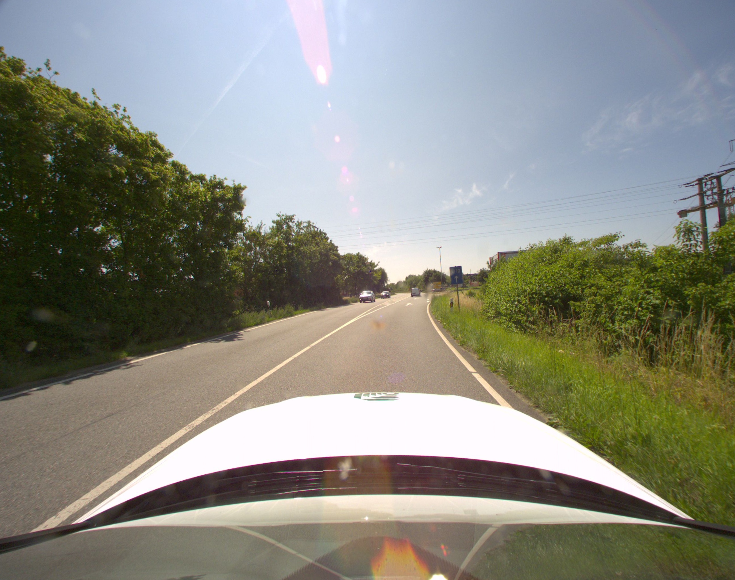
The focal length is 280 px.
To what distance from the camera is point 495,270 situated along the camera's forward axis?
13776 mm

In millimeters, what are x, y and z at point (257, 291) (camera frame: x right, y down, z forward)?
(-7599, 199, 18162)

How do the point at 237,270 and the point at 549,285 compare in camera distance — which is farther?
the point at 237,270

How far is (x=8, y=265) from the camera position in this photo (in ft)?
20.7

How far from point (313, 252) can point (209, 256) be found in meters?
10.8

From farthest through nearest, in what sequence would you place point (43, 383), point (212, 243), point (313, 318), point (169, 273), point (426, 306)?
point (426, 306) → point (313, 318) → point (212, 243) → point (169, 273) → point (43, 383)

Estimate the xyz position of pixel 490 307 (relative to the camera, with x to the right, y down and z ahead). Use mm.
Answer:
(5568, 889, 13039)

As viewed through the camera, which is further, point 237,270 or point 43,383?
point 237,270

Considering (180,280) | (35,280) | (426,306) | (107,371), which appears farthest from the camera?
(426,306)

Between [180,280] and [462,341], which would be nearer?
[462,341]

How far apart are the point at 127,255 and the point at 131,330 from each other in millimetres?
2732

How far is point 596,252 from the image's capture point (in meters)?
9.69

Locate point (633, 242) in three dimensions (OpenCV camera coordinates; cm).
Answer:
(776, -135, 819)

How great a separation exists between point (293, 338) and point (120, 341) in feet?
17.7

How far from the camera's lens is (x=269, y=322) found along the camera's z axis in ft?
44.8

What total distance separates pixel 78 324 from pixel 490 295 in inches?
574

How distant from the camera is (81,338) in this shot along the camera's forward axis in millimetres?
7343

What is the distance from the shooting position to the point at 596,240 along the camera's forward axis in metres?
8.95

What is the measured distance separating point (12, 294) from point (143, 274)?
3.31 meters

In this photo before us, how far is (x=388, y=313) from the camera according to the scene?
16933mm

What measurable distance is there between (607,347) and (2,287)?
42.6 ft

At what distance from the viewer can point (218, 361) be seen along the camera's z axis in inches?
236

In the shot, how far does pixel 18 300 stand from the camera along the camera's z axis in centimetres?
645
